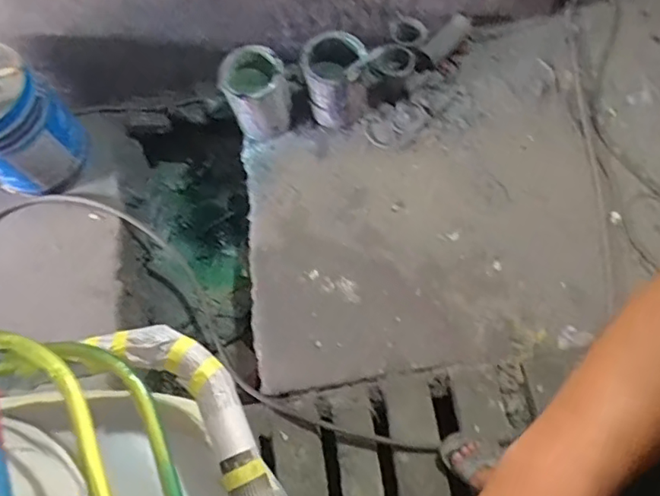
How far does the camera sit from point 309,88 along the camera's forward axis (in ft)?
4.884

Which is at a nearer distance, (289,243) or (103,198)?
(289,243)

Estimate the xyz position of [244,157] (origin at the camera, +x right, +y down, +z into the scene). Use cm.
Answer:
(-25.3, -26.9, 160.9)

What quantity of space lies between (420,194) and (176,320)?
844mm

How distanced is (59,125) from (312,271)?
790 millimetres

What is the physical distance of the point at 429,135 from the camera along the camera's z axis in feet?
5.117

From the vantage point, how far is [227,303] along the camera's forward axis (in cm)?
166.6

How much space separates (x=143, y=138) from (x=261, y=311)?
81.3 cm

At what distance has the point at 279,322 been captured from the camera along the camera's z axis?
4.506 ft

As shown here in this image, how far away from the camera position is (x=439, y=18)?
1622 millimetres

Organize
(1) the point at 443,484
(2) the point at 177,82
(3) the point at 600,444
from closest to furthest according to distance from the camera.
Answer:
1. (3) the point at 600,444
2. (1) the point at 443,484
3. (2) the point at 177,82

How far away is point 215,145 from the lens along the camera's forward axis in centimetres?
179.5

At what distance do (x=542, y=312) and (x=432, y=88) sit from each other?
74.0 centimetres

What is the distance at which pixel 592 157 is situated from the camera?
151.2 cm

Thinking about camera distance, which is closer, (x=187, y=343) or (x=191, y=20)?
(x=187, y=343)

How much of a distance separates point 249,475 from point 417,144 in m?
1.209

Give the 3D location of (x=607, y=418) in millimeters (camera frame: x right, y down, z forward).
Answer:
(142, 87, 280)

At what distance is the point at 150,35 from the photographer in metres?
1.581

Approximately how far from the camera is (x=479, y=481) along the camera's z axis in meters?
1.152

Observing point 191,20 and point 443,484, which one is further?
point 191,20

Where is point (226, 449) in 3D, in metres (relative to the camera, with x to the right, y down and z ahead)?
(-0.098, 0.190, 0.512)

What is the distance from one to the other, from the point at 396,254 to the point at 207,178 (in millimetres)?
764

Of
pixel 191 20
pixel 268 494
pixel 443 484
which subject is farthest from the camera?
pixel 191 20
